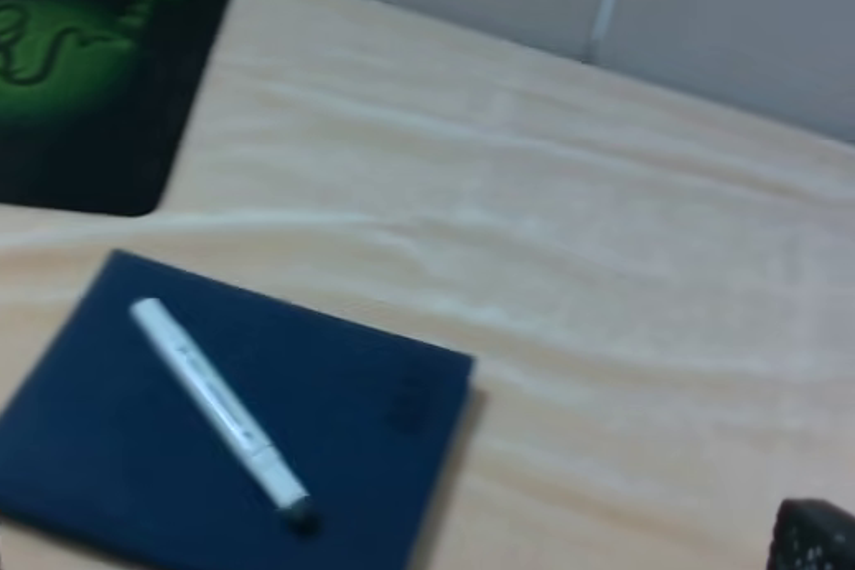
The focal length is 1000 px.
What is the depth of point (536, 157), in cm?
63.8
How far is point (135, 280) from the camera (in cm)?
54.0
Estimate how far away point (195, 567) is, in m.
0.443
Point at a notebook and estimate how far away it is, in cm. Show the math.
Pixel: (116, 457)
Endpoints: (35, 367), (429, 503)
Span in pixels = √((429 − 35)² + (503 − 367)²) = 417 px
Actual span ≈ 20.7 cm
Distance from the camera = focal length × actual span ÷ span in pixels = 1000 × 20.7 ÷ 417 = 49.6 cm
